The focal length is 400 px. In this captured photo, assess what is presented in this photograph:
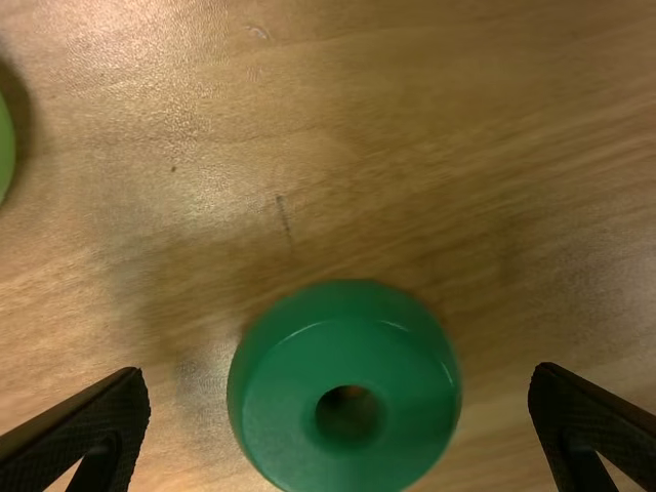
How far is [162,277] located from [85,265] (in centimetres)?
1.9

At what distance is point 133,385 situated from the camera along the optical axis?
0.076 meters

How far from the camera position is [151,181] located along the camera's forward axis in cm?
9.6

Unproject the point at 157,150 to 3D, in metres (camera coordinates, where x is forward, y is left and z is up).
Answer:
(0.094, 0.041, 0.022)

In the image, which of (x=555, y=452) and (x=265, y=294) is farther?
(x=265, y=294)

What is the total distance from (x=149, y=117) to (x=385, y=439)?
0.094m

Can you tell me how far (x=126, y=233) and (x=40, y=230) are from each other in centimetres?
2.1

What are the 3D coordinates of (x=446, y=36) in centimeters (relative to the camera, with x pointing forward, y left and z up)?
(9.2, -2.7, 4.8)

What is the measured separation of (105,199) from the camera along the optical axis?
0.096 meters

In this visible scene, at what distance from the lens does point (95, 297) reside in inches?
4.02

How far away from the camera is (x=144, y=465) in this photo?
0.116 m

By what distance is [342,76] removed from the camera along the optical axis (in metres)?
0.093

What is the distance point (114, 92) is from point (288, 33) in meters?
0.042

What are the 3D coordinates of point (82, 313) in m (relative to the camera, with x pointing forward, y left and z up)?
(0.103, 0.064, -0.018)

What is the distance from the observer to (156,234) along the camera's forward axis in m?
0.099

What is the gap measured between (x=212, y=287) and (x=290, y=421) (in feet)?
0.126

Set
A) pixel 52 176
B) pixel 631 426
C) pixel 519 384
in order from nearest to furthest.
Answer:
pixel 631 426, pixel 52 176, pixel 519 384

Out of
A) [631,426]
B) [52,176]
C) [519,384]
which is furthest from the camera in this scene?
[519,384]

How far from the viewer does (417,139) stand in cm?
9.7

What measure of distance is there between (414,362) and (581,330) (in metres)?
0.057

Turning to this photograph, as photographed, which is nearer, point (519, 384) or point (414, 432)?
point (414, 432)

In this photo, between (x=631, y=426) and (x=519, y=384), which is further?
(x=519, y=384)

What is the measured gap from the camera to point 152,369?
0.354 feet
